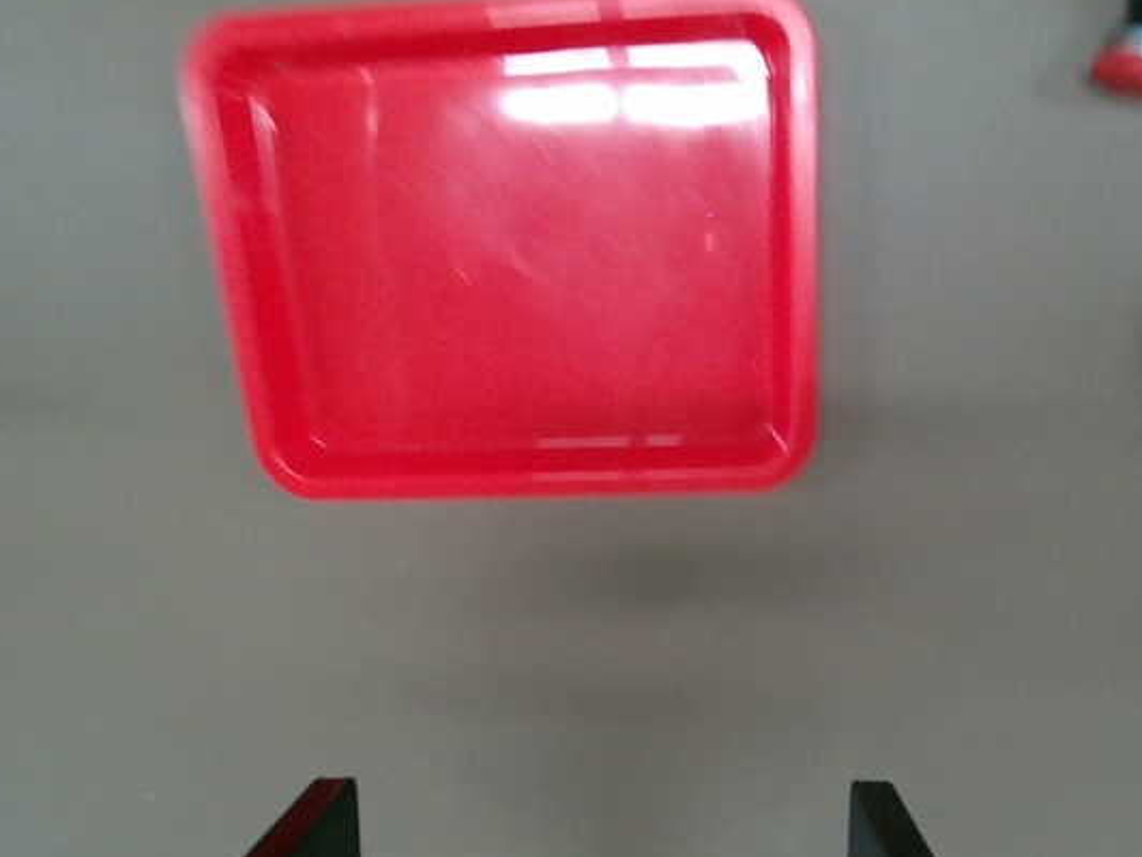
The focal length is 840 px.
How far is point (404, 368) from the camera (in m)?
0.50
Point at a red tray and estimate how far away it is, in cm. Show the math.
Location: (505, 239)
Edge pixels: (215, 260), (817, 230)
Size in pixels = √((817 − 215)² + (260 − 230)²) = 603 px
Actual size ≈ 33.7 cm
Depth = focal length × actual size / size in pixels = 840 × 33.7 / 603 = 46.9 cm
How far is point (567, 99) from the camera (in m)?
0.45
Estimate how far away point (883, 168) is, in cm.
44.8
